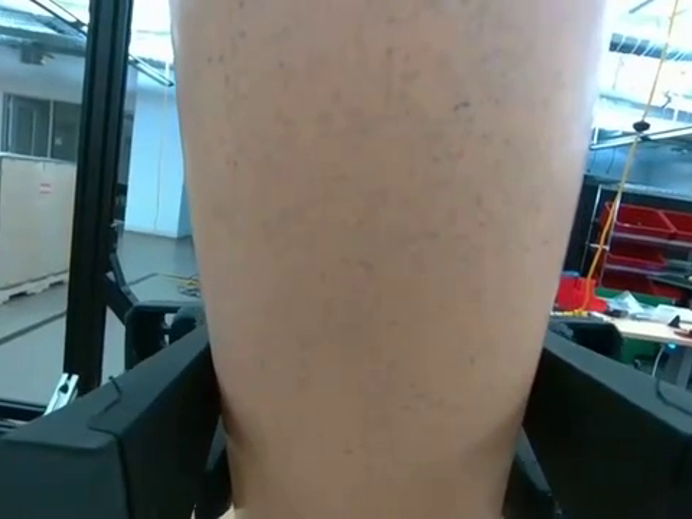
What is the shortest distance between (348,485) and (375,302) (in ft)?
0.112

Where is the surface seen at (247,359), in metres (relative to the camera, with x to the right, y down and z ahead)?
(-0.016, 0.016, 0.075)

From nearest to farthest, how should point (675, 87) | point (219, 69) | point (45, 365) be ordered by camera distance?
1. point (219, 69)
2. point (45, 365)
3. point (675, 87)

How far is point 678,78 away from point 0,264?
5891 millimetres

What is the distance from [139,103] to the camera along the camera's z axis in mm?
5002

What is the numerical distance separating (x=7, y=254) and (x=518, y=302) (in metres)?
4.245

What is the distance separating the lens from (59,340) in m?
2.960

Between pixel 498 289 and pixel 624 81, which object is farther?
pixel 624 81

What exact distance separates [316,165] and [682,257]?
5.420 metres

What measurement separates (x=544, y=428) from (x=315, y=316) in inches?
2.12

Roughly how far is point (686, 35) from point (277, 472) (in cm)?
504.9

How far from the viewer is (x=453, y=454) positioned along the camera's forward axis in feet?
0.255

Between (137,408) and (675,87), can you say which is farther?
(675,87)

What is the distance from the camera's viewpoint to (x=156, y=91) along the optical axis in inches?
197.18

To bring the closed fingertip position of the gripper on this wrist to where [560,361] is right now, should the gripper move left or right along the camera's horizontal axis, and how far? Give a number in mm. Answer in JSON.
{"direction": "right", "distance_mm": 34}

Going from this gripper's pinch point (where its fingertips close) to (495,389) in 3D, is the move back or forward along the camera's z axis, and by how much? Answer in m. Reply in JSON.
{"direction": "back", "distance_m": 0.034}

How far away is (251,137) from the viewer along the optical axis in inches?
2.42

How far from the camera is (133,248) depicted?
5.098 metres

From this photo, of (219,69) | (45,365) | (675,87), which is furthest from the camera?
(675,87)

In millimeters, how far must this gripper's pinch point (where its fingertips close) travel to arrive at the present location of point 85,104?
518

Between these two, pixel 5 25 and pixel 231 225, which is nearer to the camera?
pixel 231 225

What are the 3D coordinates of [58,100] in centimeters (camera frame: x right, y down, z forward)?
(-292.1, -161.7, 452.7)

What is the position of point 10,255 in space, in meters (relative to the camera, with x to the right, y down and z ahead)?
(-2.594, -0.028, 3.424)

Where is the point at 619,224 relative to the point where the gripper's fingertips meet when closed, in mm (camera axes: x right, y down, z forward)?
(2587, -354, 4446)

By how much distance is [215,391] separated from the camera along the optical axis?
0.312ft

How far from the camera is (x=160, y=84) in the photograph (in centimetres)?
500.0

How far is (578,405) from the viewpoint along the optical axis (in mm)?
81
